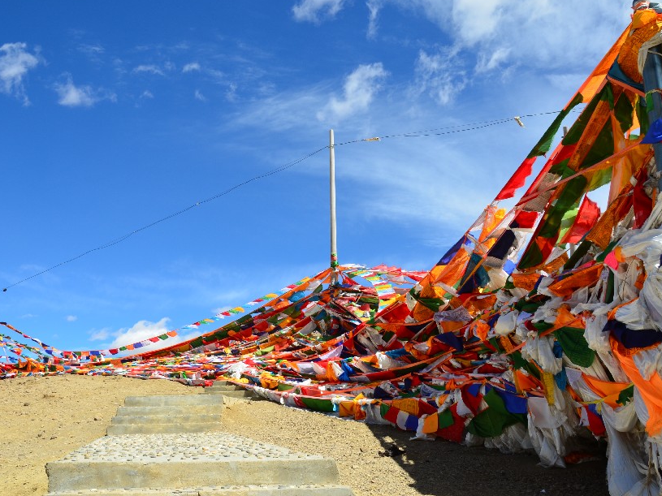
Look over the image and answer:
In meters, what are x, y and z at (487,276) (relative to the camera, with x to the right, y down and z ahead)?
(1.55, 0.28, 6.45)

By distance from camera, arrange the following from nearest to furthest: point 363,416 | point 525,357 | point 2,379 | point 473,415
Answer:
point 525,357, point 473,415, point 363,416, point 2,379

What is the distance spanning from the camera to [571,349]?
14.6ft

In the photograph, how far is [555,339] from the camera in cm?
469

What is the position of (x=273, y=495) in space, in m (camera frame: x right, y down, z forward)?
(-0.37, 1.59, 4.18)

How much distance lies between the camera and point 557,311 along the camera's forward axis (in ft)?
15.2

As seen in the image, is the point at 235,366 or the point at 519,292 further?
the point at 235,366

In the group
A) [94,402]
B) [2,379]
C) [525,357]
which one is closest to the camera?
[525,357]

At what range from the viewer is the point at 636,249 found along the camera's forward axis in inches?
151

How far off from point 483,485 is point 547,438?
0.62m

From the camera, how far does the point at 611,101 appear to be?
5.00m

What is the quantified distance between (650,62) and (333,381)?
557cm

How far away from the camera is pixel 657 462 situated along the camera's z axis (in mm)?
3797

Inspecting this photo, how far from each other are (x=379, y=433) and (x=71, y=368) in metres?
6.56

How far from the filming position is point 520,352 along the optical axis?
522 cm

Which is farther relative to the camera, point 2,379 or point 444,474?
point 2,379

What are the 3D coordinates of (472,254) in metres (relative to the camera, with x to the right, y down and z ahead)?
(1.43, 0.07, 6.58)

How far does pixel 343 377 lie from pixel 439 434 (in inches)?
91.5

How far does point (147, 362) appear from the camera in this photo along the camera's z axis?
11.2 meters

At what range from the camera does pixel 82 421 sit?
7.63m

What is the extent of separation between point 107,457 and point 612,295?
147 inches

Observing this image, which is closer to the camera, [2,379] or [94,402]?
[94,402]

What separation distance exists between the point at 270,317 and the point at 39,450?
537 cm
